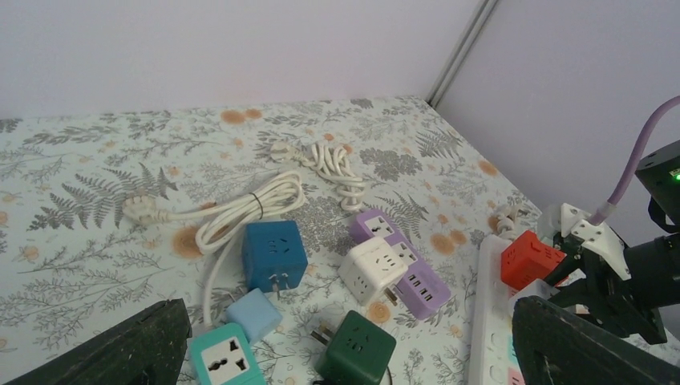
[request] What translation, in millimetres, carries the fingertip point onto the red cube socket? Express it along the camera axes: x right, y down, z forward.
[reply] (244, 53, 354)
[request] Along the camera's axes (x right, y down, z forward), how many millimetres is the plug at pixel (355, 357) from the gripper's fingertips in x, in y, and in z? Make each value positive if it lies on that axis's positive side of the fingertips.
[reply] (11, 120, 228)
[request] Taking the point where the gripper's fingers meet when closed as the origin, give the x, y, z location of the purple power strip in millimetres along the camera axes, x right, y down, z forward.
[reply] (102, 93, 342)
